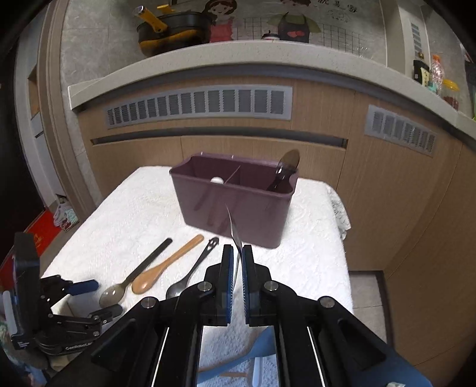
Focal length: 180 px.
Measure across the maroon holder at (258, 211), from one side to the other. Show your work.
Real size: about 13.1 cm
Opposite edges: (217, 234), (238, 157)
Apparent size = sqrt((238 - 217)^2 + (234 - 157)^2) = 80 px
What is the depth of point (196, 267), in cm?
25.1
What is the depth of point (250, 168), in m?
0.295
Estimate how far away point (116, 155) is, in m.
0.553
